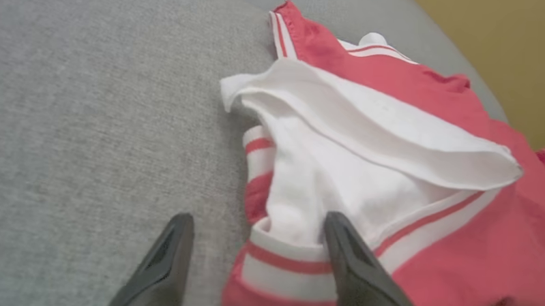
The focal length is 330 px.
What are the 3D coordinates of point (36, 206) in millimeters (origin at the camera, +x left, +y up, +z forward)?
(62, -14, 83)

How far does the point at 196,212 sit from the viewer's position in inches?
4.16

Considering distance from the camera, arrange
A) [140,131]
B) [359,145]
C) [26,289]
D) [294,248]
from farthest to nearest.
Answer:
[359,145], [140,131], [294,248], [26,289]

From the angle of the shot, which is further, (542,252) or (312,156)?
(542,252)

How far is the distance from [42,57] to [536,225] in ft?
0.88

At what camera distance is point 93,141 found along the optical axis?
10.6 cm

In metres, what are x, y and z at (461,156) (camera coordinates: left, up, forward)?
(-0.080, -0.002, 0.145)

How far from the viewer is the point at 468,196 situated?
14.7cm

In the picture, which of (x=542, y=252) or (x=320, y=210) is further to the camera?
(x=542, y=252)

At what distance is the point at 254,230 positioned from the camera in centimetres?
9.5

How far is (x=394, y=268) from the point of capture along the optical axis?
125 millimetres

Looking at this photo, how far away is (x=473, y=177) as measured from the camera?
0.482 feet

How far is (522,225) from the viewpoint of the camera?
18.6 centimetres

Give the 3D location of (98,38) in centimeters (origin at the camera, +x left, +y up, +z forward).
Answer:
(7.4, 4.9, 14.4)

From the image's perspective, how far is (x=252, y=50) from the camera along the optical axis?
0.676ft

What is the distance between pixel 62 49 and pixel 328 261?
12.5 cm

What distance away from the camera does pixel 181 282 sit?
0.08m

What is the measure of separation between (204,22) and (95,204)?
14.5 centimetres

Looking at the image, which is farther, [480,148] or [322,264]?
[480,148]

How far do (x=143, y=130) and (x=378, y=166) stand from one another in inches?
3.64

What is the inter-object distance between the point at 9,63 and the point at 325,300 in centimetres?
13.1

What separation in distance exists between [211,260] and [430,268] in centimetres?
9.2

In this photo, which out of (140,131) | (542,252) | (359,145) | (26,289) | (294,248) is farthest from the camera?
(542,252)
